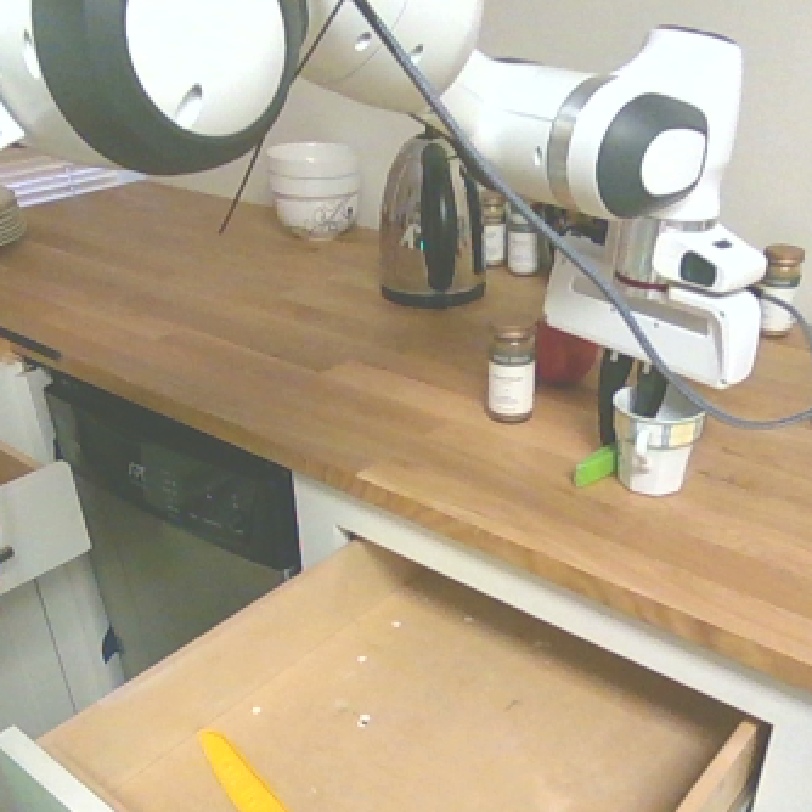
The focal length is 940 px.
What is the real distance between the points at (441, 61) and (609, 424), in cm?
42.6
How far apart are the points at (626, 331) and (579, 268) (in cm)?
7.1
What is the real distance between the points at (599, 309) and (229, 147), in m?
0.505
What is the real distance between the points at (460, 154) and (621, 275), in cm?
16.7
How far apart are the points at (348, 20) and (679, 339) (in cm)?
41.1
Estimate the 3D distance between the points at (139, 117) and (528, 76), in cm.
42.6
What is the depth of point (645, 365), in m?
0.814
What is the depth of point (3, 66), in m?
0.372
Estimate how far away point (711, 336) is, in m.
0.750
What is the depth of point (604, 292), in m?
0.817
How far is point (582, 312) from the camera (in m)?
0.837
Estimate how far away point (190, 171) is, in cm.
38.2
